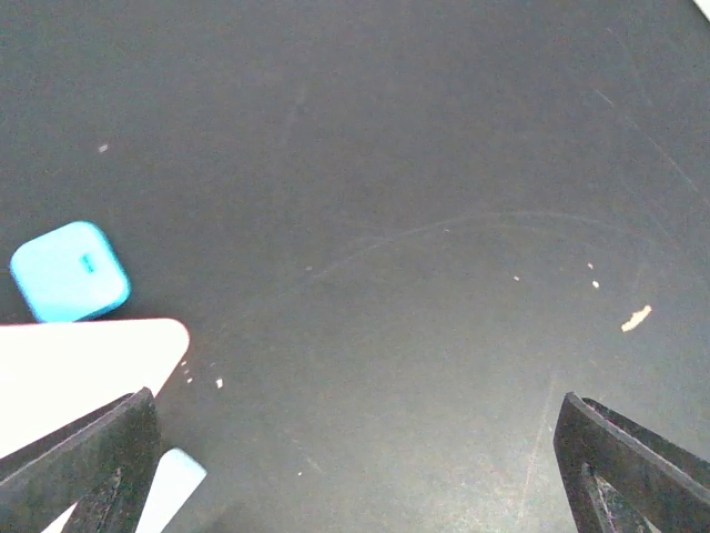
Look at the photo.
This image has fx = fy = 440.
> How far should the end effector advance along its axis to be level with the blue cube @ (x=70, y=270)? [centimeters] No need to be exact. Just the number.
19
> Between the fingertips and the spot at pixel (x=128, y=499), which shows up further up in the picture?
the fingertips
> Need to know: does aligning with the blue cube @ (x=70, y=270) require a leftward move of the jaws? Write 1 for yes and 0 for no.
1
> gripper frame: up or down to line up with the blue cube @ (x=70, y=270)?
down
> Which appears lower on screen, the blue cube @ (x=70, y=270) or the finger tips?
the finger tips
